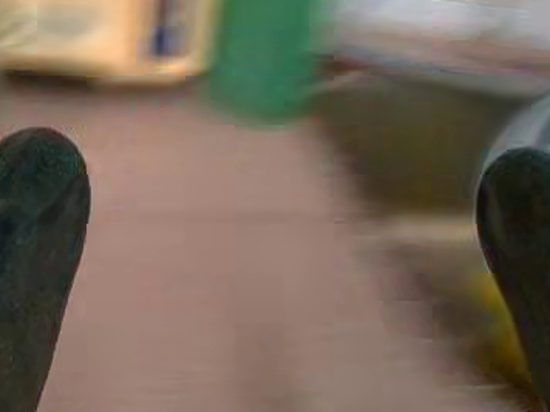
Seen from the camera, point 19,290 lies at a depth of seven centimetres.
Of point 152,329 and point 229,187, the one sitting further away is point 229,187.
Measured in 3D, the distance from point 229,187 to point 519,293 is twenty centimetres.
